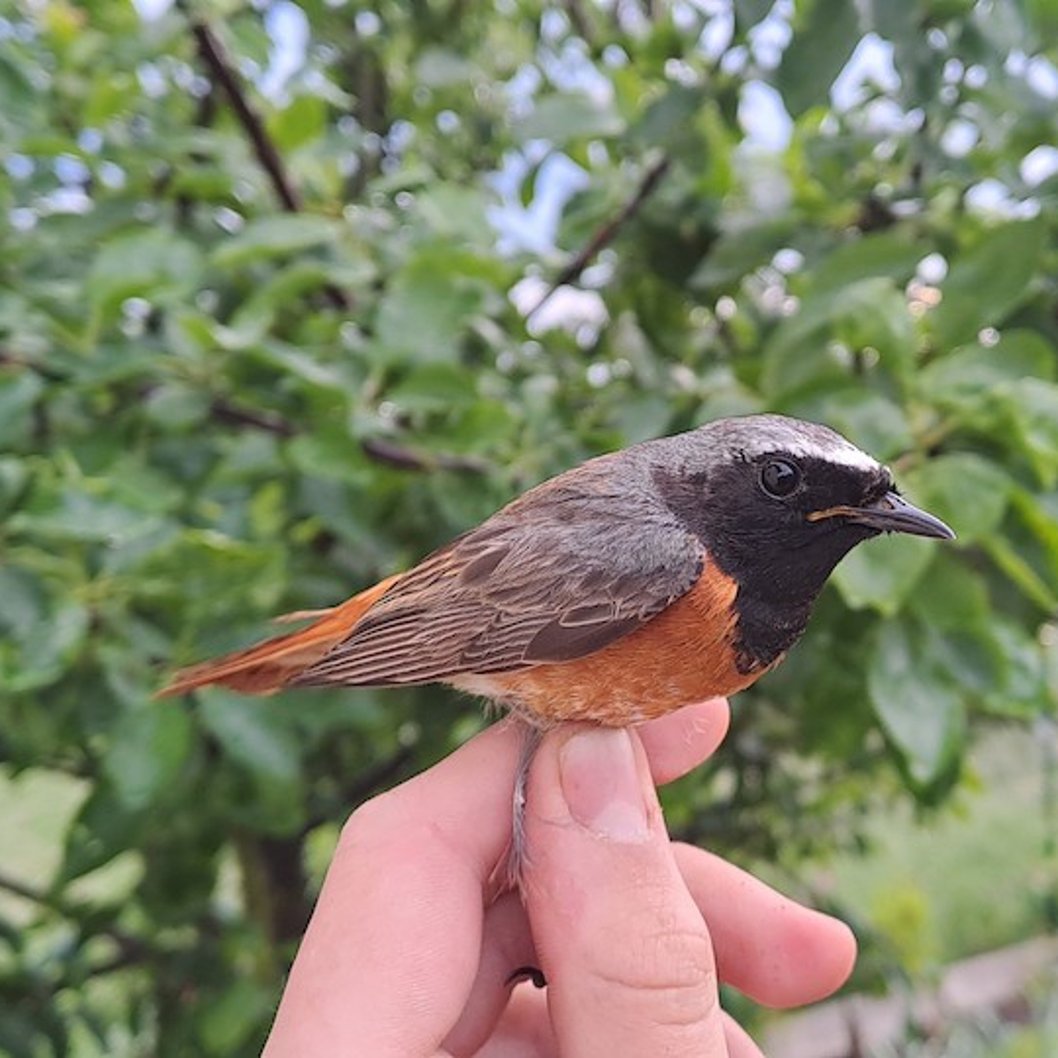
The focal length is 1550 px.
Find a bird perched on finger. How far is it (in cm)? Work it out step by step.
Location: (610, 586)
Edges: (157, 692), (898, 494)
Apparent size = sqrt((898 - 157)**2 + (692 - 494)**2) = 767 px
True size ~ 12.5 cm
Distance from the camera = focal length * true size / apparent size = 1550 * 12.5 / 767 = 25.3 cm
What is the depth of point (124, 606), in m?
0.330
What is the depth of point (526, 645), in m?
0.248
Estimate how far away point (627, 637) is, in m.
0.247
